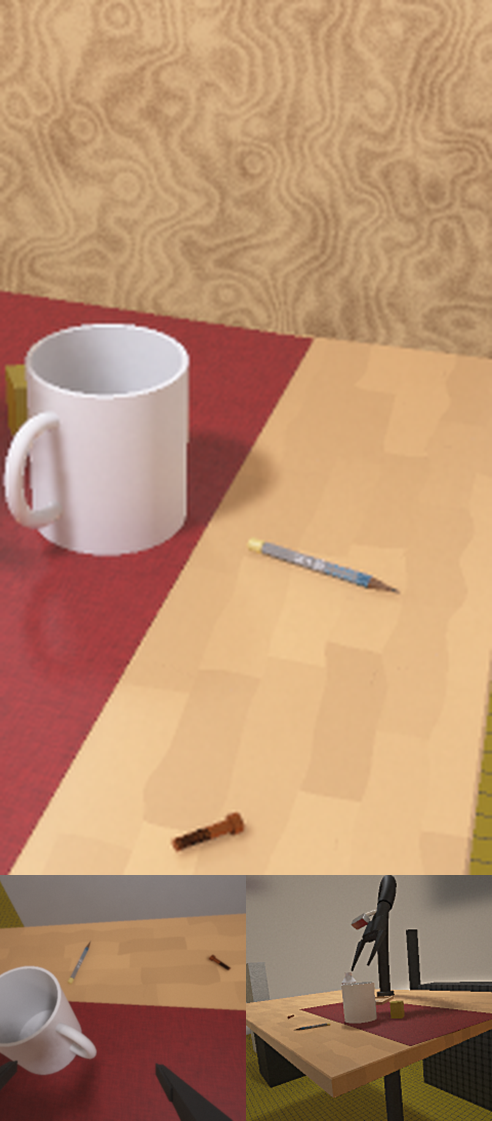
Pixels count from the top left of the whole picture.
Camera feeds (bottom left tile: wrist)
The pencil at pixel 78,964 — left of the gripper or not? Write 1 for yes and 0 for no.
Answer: 1
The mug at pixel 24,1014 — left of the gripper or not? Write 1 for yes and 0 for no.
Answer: 1
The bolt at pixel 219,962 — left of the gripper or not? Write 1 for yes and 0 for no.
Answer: 0
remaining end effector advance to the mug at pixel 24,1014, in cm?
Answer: ~17.0 centimeters.
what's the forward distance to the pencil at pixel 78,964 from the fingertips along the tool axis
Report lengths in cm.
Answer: ~23.0 centimeters.
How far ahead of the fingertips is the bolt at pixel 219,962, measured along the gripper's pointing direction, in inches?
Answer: ~7.8 inches.
